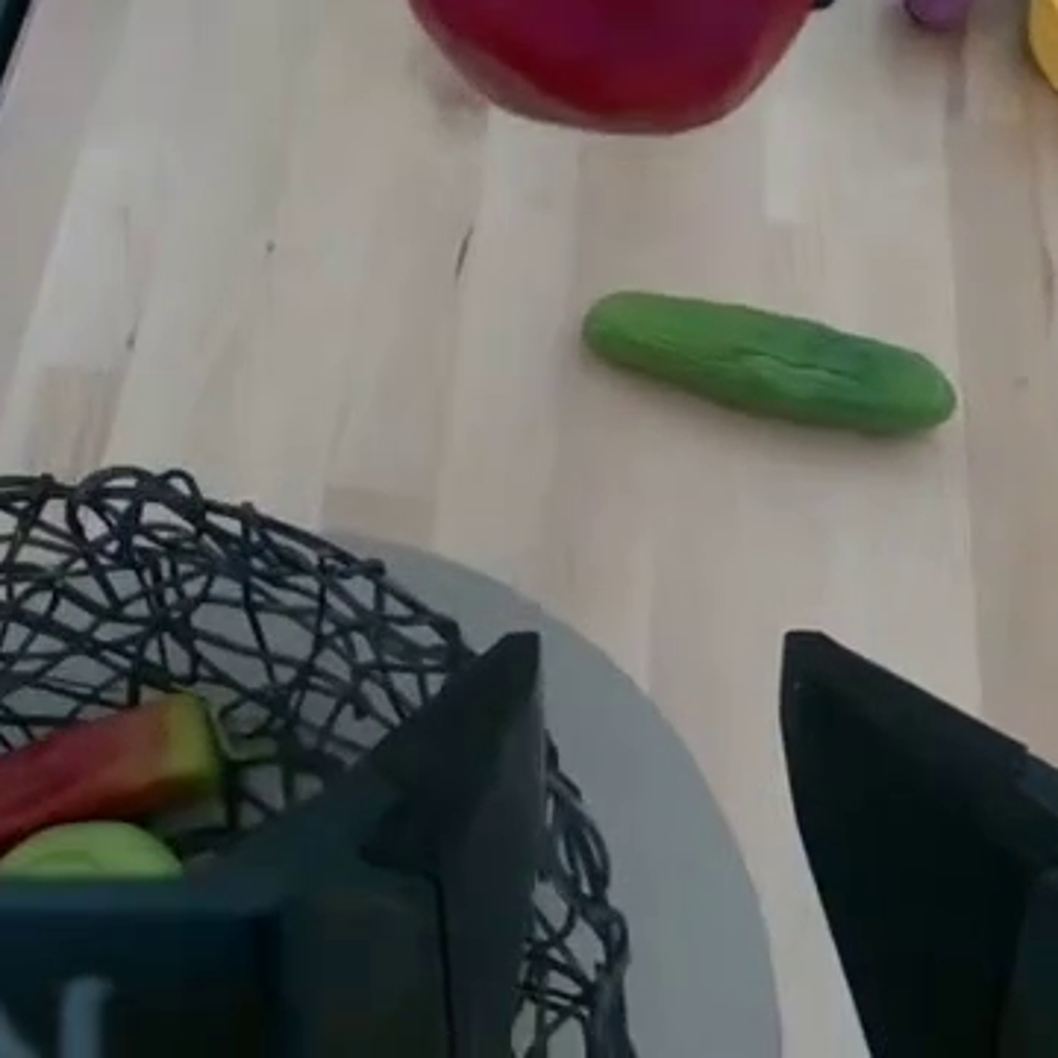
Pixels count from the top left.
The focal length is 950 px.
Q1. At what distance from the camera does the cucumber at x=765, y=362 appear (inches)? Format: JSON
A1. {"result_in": 15.9}

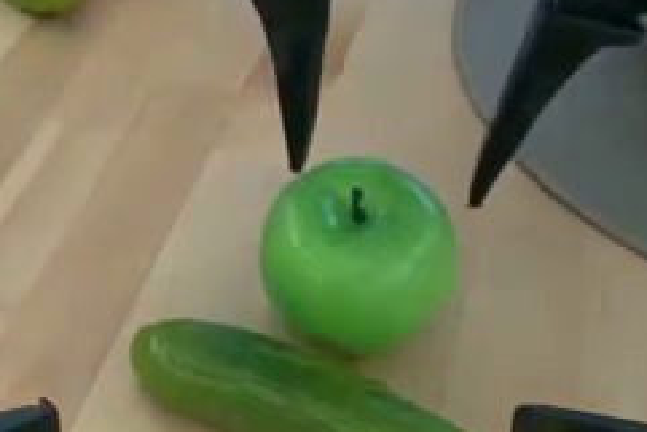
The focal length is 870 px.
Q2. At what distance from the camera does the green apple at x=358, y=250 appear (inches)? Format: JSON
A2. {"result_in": 12.9}

